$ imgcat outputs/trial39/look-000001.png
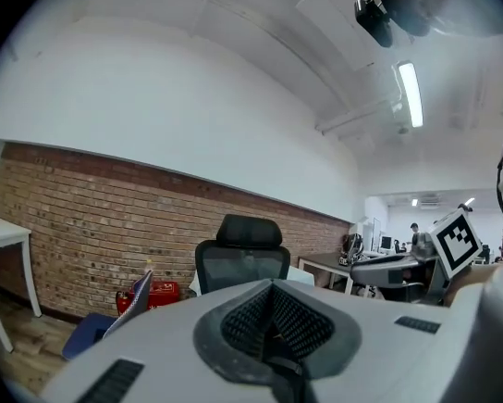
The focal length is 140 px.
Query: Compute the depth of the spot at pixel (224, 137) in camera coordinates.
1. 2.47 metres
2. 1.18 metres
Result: 2
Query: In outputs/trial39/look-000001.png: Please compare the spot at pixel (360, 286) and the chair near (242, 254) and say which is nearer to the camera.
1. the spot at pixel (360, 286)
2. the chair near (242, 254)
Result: 2
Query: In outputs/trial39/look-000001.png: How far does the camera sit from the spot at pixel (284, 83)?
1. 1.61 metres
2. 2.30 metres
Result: 1
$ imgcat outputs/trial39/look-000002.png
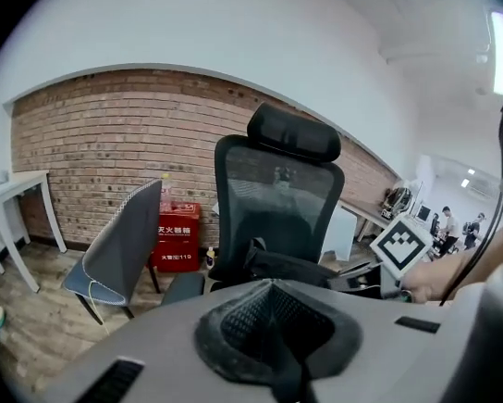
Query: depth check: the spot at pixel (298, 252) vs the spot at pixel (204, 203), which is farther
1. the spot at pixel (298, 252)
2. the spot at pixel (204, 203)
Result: 2
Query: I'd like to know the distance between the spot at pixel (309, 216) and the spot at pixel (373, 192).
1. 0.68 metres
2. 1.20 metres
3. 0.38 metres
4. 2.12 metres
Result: 4
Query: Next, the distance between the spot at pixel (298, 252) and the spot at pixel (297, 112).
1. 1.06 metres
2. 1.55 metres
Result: 1
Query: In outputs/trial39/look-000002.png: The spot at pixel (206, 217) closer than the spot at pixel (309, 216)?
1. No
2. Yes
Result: 1
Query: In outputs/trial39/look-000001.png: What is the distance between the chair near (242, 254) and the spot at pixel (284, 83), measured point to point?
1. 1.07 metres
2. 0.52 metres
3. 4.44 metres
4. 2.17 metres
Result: 4
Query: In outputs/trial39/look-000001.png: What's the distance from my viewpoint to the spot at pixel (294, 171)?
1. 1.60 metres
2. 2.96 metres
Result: 1
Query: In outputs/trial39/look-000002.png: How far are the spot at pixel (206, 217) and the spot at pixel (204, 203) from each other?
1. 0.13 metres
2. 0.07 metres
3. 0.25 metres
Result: 1
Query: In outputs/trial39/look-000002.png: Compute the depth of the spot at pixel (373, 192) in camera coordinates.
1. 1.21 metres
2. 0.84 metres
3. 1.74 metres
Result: 3
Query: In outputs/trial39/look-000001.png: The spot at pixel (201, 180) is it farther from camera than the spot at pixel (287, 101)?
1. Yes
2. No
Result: 2
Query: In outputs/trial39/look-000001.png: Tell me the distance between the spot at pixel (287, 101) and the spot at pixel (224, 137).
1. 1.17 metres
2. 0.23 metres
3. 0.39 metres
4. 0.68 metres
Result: 1
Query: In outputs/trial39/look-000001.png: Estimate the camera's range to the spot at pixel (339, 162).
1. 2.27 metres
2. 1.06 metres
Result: 1
